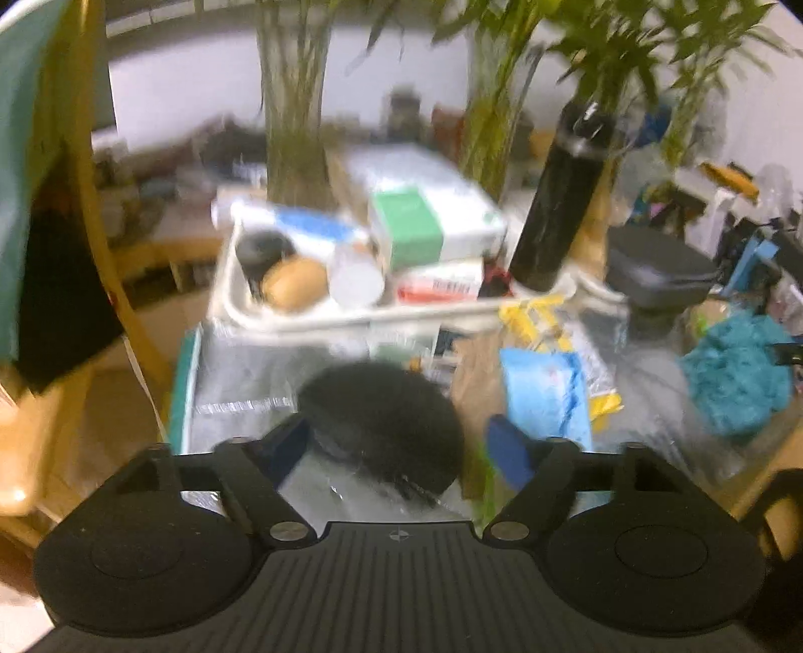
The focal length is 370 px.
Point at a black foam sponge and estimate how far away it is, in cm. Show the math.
Location: (380, 418)
Edges: (312, 380), (461, 461)
Apparent size = √((461 − 312)² + (461 − 380)²) = 170 px
True size ≈ 12.1 cm
Distance from the camera = focal length × true size ÷ apparent size = 370 × 12.1 ÷ 170 = 26.3 cm
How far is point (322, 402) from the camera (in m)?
0.26
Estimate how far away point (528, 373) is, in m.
0.29
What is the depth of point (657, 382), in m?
0.37
